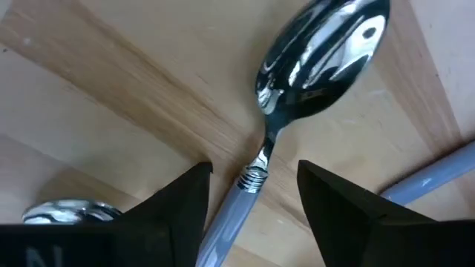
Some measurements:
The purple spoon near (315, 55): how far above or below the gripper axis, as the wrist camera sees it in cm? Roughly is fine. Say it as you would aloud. Up: five centimetres
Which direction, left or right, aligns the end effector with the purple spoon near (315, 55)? Right
